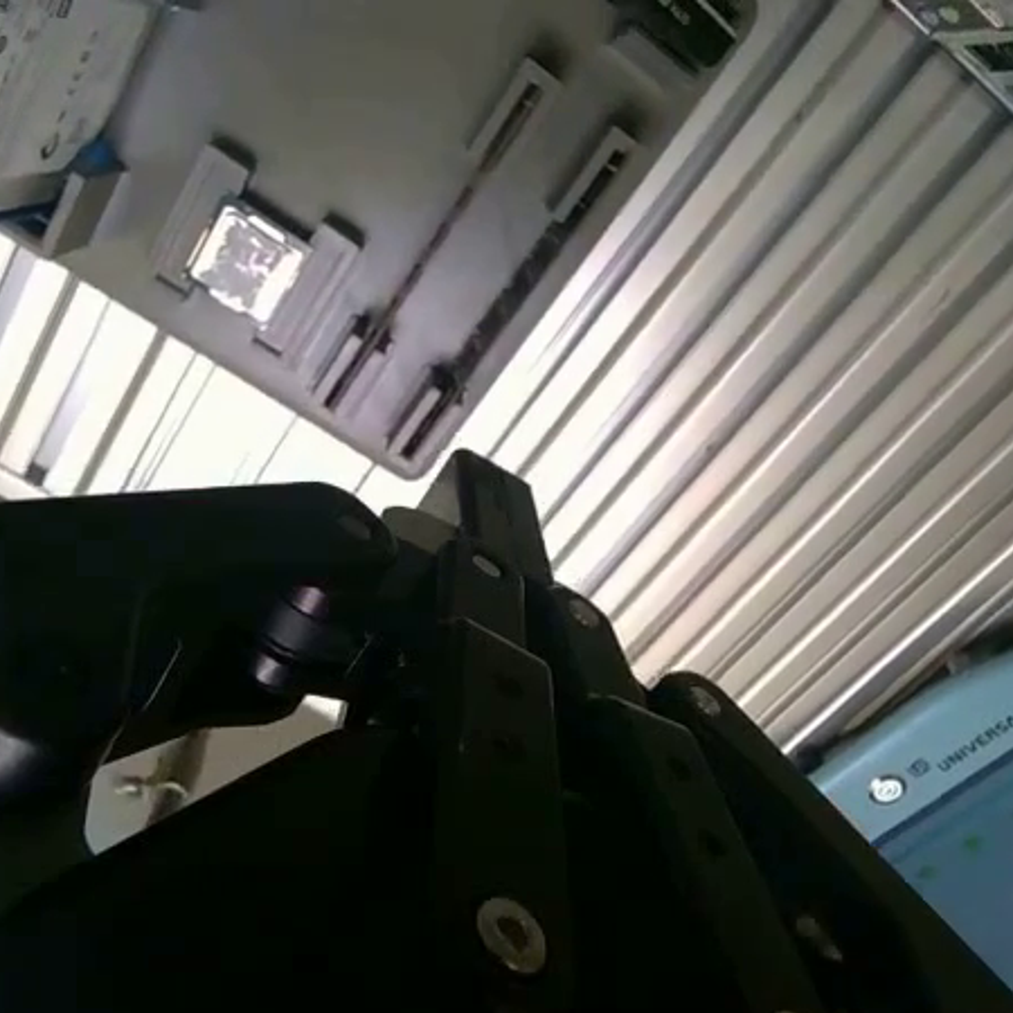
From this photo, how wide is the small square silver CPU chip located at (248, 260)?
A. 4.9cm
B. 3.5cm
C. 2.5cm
B. 3.5cm
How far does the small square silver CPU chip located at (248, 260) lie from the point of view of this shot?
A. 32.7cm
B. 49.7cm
A. 32.7cm
